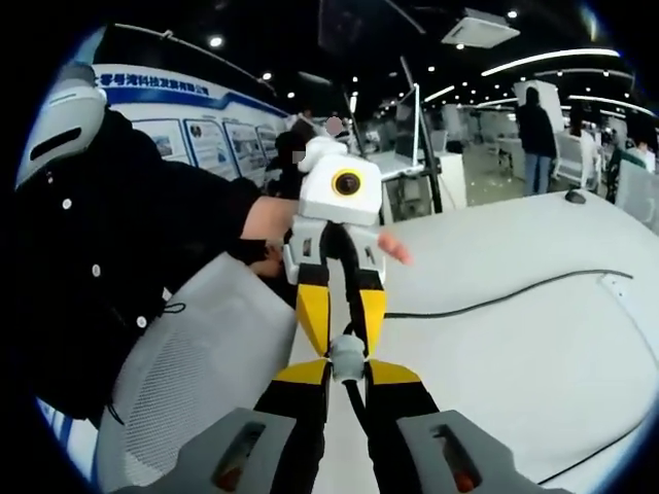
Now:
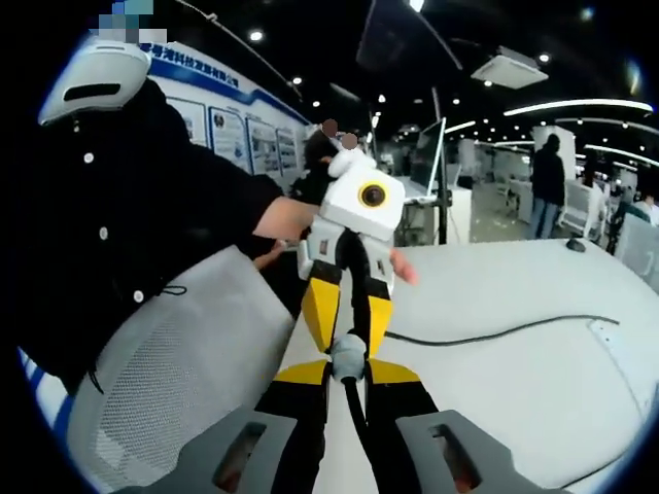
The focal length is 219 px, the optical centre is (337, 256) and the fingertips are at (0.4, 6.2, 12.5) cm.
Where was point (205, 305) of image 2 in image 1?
[207, 315]
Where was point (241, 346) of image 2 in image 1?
[248, 348]
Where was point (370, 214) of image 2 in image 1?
[348, 203]
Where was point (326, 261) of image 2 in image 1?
[312, 263]
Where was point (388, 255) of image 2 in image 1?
[376, 240]
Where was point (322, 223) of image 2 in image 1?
[303, 222]
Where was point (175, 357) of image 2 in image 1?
[186, 371]
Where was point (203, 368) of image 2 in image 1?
[215, 377]
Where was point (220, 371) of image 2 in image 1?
[232, 375]
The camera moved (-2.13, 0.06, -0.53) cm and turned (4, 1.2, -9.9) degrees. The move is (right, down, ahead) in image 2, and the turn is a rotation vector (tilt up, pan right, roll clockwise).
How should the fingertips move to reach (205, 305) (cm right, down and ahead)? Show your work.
Same point in image 1: (207, 315)
Lens distortion: too large to triangulate
Estimated depth ≈ 26.8 cm
Right of the camera ≈ -18.9 cm
Down from the camera ≈ 7.0 cm
Offset = (right, down, depth) - fingertips = (-18.9, 7.0, 26.8) - (0.4, 6.2, 12.5) = (-19.3, 0.8, 14.3) cm
Between the fingers? no
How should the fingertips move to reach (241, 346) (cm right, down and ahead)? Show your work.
Same point in image 1: (248, 348)
Lens distortion: large, but it has little effect on this depth
Without the rotation = (248, 348) rotated by (-4, -1.2, 9.9) degrees = (223, 349)
Parallax in x = 223 - 241 = -18 px
Pixels from centre = 223 - 337 = -114 px
Depth = (focal length × move right - pixels from centre × move ahead) / parallax = (219 × (-2.13) - (-114) × (-0.53)) / (-18) = (-466.47 - 60.42) / (-18) = -526.89 / (-18) = 29.3 cm
Right of the camera ≈ -14.8 cm
Down from the camera ≈ 13.8 cm
Offset = (right, down, depth) - fingertips = (-14.8, 13.8, 29.3) - (0.4, 6.2, 12.5) = (-15.2, 7.6, 16.8) cm
Between the fingers? no
